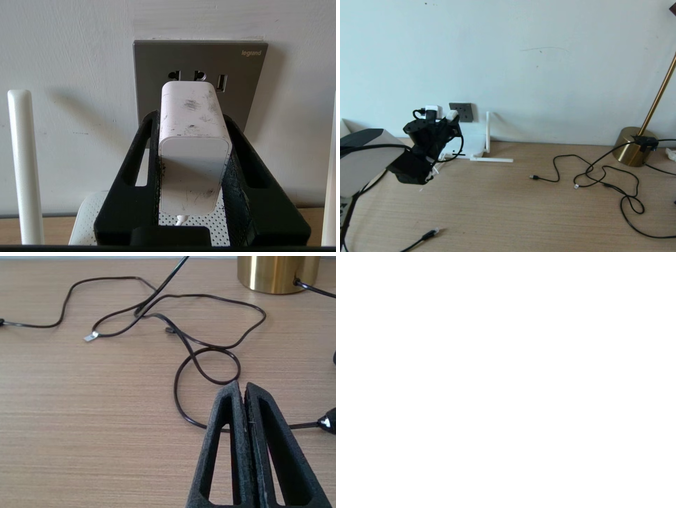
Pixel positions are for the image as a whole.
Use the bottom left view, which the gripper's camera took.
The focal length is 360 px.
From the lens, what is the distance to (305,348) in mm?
407

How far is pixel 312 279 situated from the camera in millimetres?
488

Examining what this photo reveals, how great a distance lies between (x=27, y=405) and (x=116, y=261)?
1.040 ft

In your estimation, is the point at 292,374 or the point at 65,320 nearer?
the point at 292,374

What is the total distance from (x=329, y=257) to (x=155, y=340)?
32.2 cm

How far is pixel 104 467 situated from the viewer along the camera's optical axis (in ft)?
1.054

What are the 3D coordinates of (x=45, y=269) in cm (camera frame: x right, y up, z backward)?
(-19.1, 17.8, -61.5)

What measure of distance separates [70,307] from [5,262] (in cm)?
20.0

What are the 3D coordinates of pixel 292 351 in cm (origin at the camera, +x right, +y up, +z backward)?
(14.5, 3.6, -40.7)

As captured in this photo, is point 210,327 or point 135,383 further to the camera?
point 210,327

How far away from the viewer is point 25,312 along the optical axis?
52.6 centimetres

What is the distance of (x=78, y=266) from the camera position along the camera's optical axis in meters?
0.612

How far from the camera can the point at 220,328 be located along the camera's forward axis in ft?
1.484

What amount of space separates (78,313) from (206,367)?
20.9cm

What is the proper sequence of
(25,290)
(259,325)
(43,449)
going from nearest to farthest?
1. (43,449)
2. (259,325)
3. (25,290)

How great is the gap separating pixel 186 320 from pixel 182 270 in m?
0.135

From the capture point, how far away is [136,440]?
0.339 m

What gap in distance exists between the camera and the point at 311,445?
313 millimetres

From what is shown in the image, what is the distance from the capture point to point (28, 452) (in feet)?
1.135

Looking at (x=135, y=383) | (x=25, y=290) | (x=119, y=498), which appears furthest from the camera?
(x=25, y=290)

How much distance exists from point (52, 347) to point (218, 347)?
20.2 centimetres

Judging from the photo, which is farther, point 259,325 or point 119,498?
point 259,325

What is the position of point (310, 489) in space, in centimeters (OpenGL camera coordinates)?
(3.3, -2.5, -7.9)
